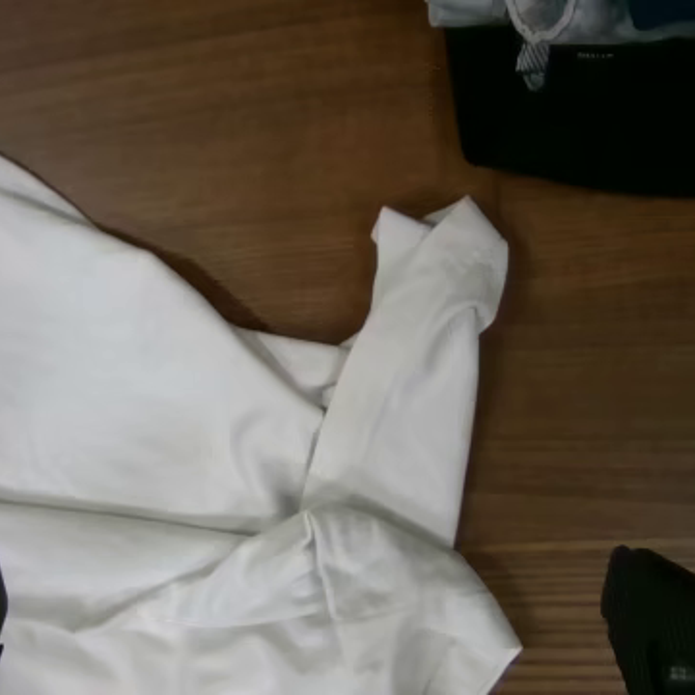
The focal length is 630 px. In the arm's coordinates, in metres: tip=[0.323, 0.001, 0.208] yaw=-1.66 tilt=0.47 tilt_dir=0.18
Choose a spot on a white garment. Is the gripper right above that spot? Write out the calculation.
White garment: at (199, 470)
Going straight down, the gripper lands at: (376, 429)
Error right in the image ≈ -0.092 m
Error up in the image ≈ -0.024 m
Image right, in the arm's axes = (cos(yaw), sin(yaw)) = (cos(-1.66), sin(-1.66)) = (-0.089, -0.996)
Image up, in the arm's axes = (-sin(yaw), cos(yaw)) = (0.996, -0.089)
Move = error right · image right + error up · image up = -0.092 · (-0.089, -0.996) + (-0.024) · (0.996, -0.089) = (-0.016, 0.094) m
New position = tip + move = (0.323, 0.001) + (-0.016, 0.094) = (0.307, 0.095) m
Length of the move = √((-0.016)² + 0.094²) = 0.095 m
Lined up (within 0.02 m)? 0.095 ≥ 0.02, so no
